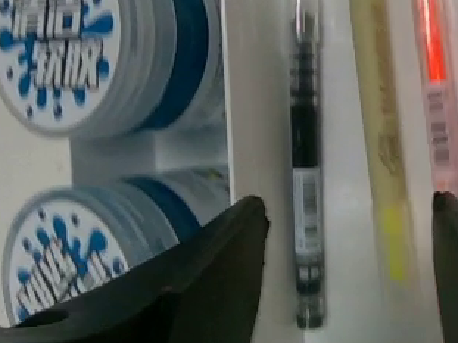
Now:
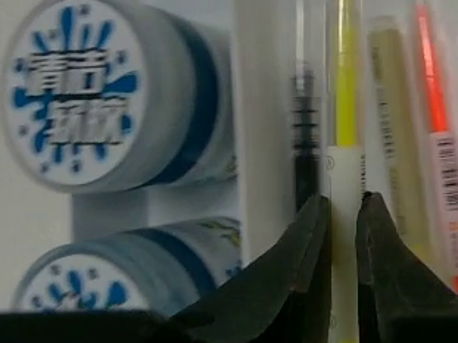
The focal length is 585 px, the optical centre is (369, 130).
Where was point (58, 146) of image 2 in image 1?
[41, 89]
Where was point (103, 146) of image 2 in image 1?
[82, 90]
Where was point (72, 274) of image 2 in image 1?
[57, 220]
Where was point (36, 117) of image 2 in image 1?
[20, 58]
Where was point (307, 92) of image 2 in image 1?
[306, 36]
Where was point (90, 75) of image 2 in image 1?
[68, 15]
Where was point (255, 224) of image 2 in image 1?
[244, 177]
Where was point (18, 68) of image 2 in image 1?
[4, 7]
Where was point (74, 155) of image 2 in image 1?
[55, 99]
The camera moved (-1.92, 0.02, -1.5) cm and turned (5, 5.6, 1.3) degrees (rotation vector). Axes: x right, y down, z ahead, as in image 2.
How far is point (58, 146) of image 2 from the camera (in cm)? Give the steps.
Match in image 1: (41, 89)
Lens distortion: small
With the camera's turn undone = (41, 89) rotated by (-5, -5.6, -1.3) degrees = (-38, 148)
Parallax in x = -38 - 58 = -96 px
Pixels from centre = -38 - 369 = -407 px
Depth = (focal length · move right - pixels from centre · move ahead) / parallax = (585 · (-1.92) - (-407) · (-1.5)) / (-96) = (-1123.2 - 610.5) / (-96) = -1733.7 / (-96) = 18.1 cm
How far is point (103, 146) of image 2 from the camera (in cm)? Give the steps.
Match in image 1: (82, 90)
Lens distortion: small
With the camera's turn undone = (82, 90) rotated by (-5, -5.6, -1.3) degrees = (8, 148)
Parallax in x = 8 - 103 = -95 px
Pixels from centre = 8 - 369 = -361 px
Depth = (focal length · move right - pixels from centre · move ahead) / parallax = (585 · (-1.92) - (-361) · (-1.5)) / (-95) = (-1123.2 - 541.5) / (-95) = -1664.7 / (-95) = 17.5 cm
